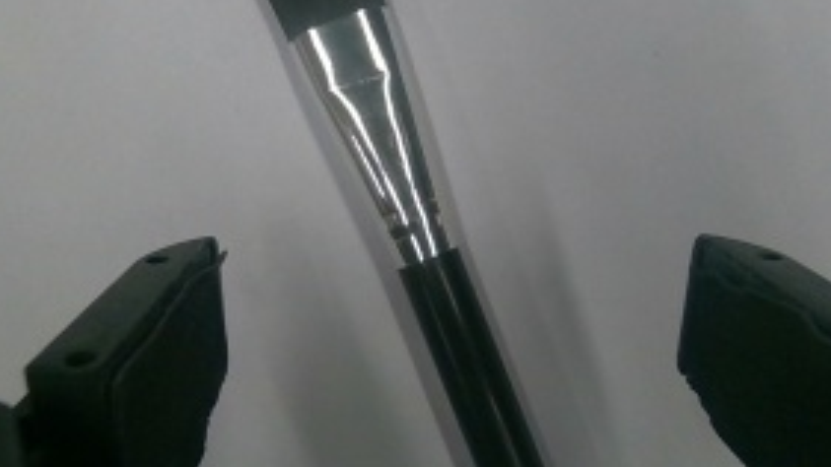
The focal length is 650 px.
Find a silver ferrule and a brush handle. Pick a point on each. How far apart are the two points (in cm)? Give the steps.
Silver ferrule: pixel (347, 48), depth ≈ 11.9 cm
Brush handle: pixel (436, 285), depth ≈ 12.0 cm
Offset across the image ≈ 4.7 cm
Depth offset = 12.0 − 11.9 = 0.1 cm
Straight-line distance = √(offset across the image² + depth offset²) = √(4.7² + 0.1²) = 4.7 cm
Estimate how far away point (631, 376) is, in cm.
13.0
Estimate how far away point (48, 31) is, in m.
0.121
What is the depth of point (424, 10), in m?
0.125
